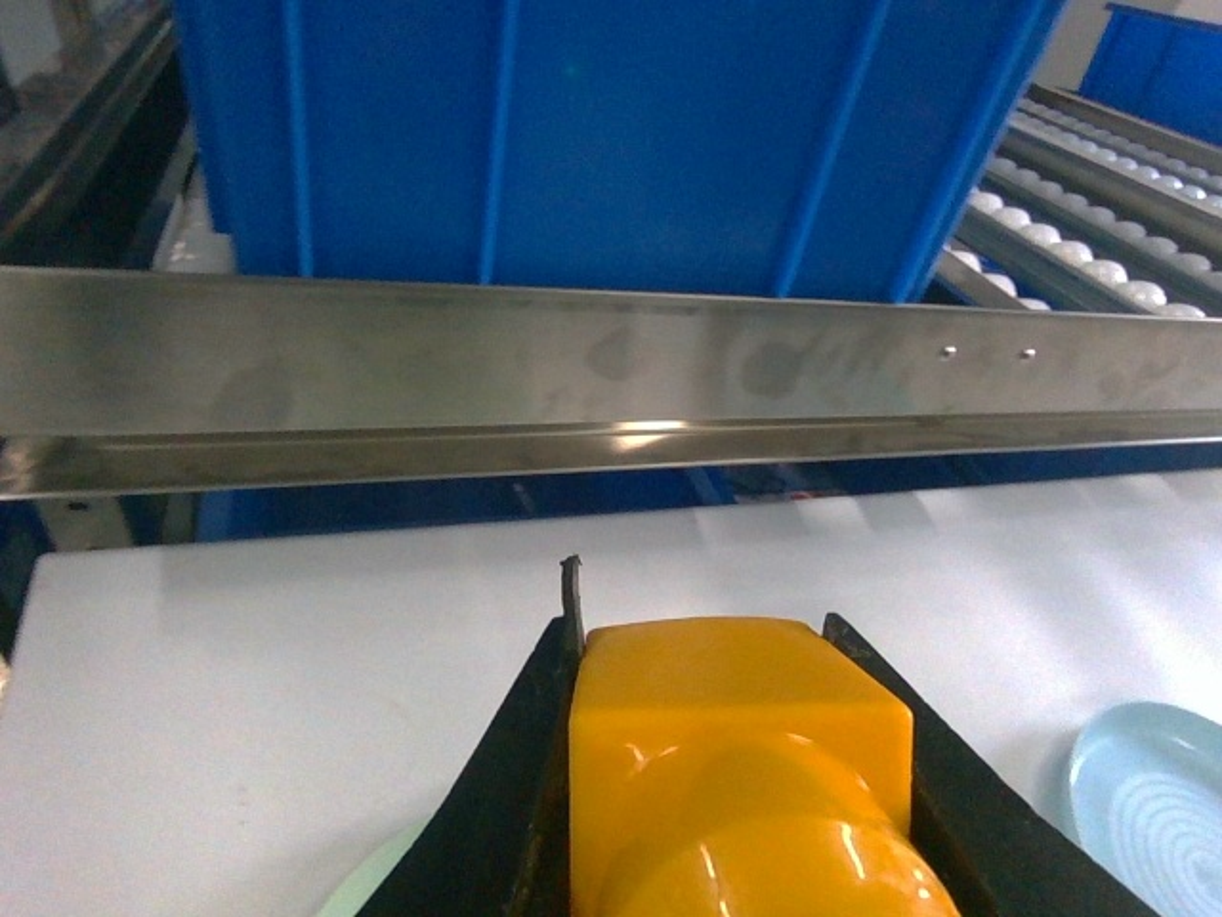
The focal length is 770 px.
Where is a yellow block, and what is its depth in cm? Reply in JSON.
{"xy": [739, 759], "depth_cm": 6.7}
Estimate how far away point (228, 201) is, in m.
0.27
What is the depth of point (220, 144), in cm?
25.6
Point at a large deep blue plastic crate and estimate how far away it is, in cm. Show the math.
Location: (766, 148)
Endpoints: (203, 150), (988, 150)
Span in pixels = 988 - 203 = 785 px
True span: about 31.7 cm
Distance from the camera = focal length * true span / span in pixels = 770 * 31.7 / 785 = 31.1 cm
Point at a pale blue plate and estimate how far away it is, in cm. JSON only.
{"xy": [1148, 759], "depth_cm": 44.1}
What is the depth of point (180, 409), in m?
0.30
